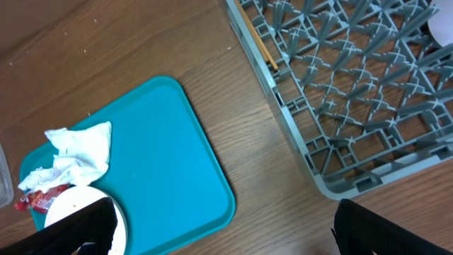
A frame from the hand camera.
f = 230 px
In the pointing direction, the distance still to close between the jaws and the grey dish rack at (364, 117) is 0.268 m.
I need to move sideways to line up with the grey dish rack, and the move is 0.222 m right.
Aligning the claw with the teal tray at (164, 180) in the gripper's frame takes 0.116 m left and 0.205 m down.
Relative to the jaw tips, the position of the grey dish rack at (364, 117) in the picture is higher.
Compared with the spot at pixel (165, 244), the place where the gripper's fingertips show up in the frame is higher.
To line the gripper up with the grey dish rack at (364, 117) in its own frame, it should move 0.222 m right and 0.067 m down.
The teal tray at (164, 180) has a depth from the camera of 0.437 m.
